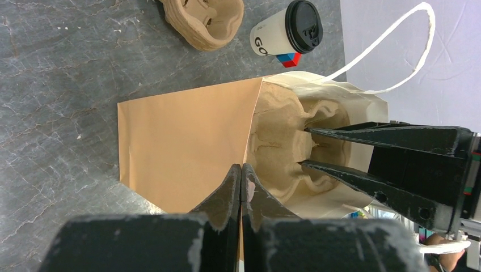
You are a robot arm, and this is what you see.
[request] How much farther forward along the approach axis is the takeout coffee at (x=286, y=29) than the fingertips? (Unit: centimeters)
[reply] 31.3 centimeters.
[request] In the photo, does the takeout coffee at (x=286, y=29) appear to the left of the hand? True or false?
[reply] False.
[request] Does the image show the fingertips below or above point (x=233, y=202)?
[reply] Above.
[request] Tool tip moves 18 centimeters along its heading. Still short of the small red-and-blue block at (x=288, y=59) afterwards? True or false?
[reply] True.
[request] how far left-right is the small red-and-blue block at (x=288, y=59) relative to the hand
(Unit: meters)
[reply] 0.102 meters to the right.
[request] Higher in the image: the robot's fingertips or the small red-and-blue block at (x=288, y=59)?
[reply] The small red-and-blue block at (x=288, y=59).
